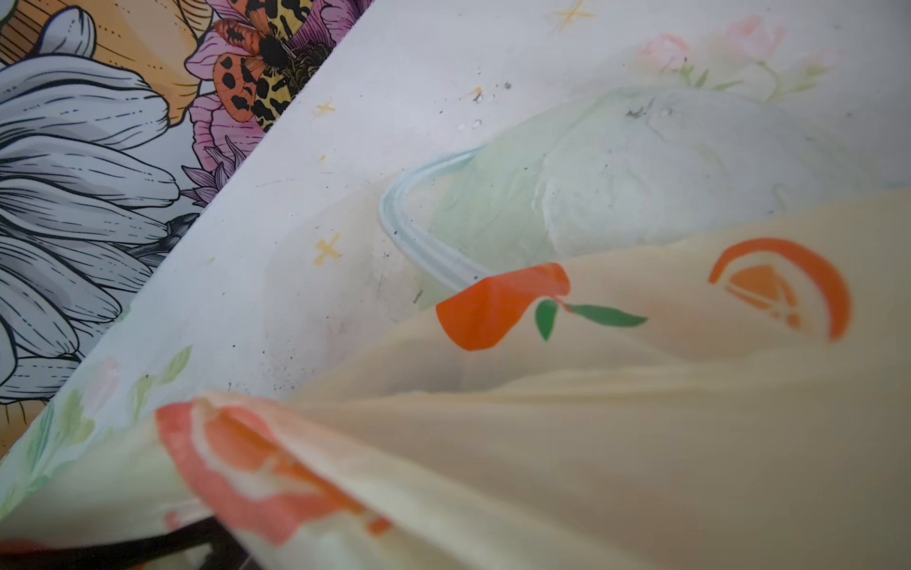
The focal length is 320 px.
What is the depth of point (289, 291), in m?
0.213
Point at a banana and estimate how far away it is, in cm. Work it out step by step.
Position in the image: (96, 171)
Opposite edges: (83, 194), (97, 144)
Size in pixels = sqrt((97 - 83)^2 + (194 - 144)^2) = 52 px
Real size: about 4.1 cm
Depth = focal length * real size / size in pixels = 320 * 4.1 / 52 = 25.2 cm
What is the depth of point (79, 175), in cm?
26.5
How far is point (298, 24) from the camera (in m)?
0.332
